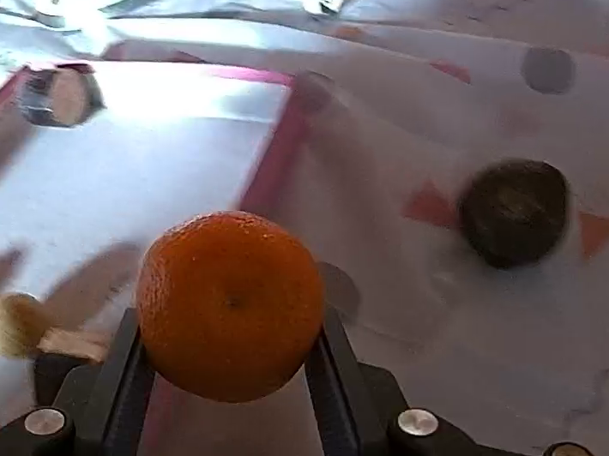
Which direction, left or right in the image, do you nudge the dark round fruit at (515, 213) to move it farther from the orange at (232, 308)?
Right.

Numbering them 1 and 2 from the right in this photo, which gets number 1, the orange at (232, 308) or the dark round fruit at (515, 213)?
The dark round fruit.

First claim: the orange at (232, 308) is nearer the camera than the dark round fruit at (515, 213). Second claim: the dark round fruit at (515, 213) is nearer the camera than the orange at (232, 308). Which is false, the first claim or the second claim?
The second claim.

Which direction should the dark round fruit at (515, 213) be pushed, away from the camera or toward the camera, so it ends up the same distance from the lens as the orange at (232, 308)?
Toward the camera.

